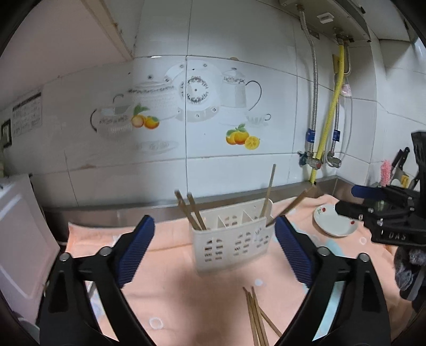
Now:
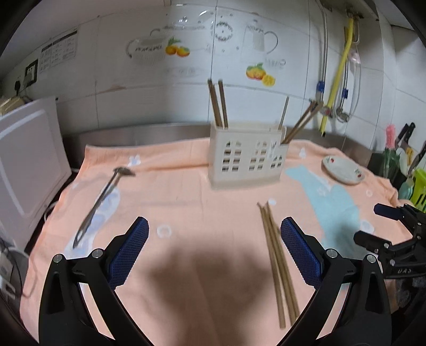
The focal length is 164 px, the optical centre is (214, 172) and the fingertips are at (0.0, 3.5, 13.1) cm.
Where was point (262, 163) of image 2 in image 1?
[247, 248]
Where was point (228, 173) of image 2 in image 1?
[211, 262]
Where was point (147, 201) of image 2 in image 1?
[136, 291]
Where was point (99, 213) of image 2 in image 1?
[94, 303]
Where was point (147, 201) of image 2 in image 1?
[137, 292]
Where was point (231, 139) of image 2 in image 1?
[211, 238]
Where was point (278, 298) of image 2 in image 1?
out of view
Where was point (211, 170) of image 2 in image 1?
[194, 257]
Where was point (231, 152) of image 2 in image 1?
[212, 247]
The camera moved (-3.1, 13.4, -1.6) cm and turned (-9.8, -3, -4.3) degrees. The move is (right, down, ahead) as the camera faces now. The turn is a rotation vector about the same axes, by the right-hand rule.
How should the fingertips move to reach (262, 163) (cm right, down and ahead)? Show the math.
In image 1: (247, 248)
Lens distortion: too large to triangulate
Depth ≈ 36.2 cm
Right of the camera ≈ 10.9 cm
Down from the camera ≈ -2.0 cm
From the fingertips = (right, down, depth) − fingertips = (10.9, -2.0, 36.2) − (0.0, 3.5, 13.1) = (10.9, -5.5, 23.1) cm
Between the fingers? no
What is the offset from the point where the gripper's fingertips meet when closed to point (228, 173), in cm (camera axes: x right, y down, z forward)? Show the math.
In image 1: (211, 262)
Lens distortion: too large to triangulate
Depth ≈ 35.6 cm
Right of the camera ≈ 3.0 cm
Down from the camera ≈ 0.4 cm
From the fingertips = (right, down, depth) − fingertips = (3.0, 0.4, 35.6) − (0.0, 3.5, 13.1) = (3.0, -3.1, 22.5) cm
Between the fingers? no
